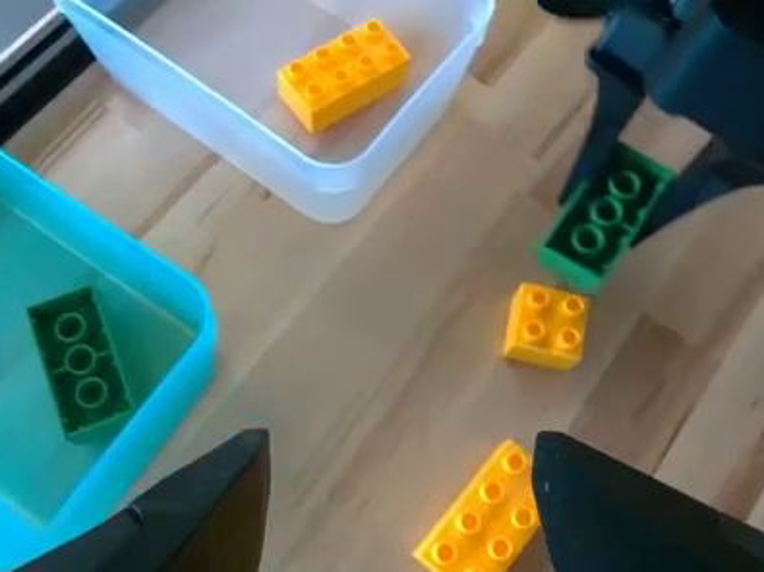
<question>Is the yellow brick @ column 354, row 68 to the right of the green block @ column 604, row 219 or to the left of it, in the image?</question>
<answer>Left.</answer>
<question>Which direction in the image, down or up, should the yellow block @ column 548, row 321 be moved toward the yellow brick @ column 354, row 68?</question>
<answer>Up.</answer>
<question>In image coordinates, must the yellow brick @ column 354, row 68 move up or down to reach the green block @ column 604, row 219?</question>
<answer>Down.</answer>
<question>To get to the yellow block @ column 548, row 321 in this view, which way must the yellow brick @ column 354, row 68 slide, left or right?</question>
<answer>Right.</answer>
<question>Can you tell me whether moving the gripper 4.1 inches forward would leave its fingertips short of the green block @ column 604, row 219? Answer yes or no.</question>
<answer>Yes.</answer>
